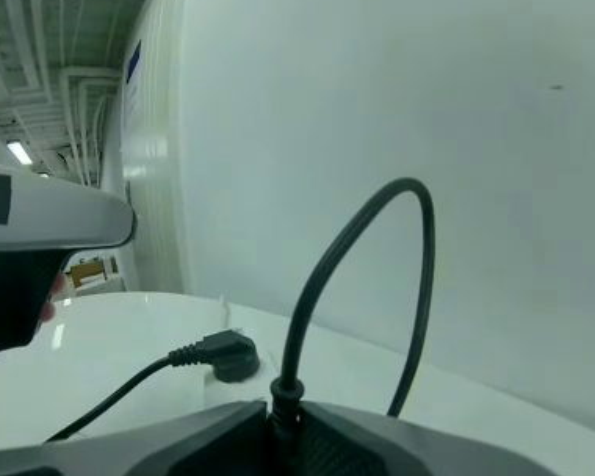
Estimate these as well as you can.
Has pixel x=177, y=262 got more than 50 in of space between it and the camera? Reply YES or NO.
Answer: NO
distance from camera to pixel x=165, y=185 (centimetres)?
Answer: 68.1 cm
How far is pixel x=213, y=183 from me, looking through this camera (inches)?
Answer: 18.3 in
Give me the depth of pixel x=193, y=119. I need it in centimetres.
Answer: 52.7 cm
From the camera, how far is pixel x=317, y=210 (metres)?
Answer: 0.281 m
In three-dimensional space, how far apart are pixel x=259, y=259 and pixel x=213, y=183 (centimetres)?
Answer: 20.4 cm
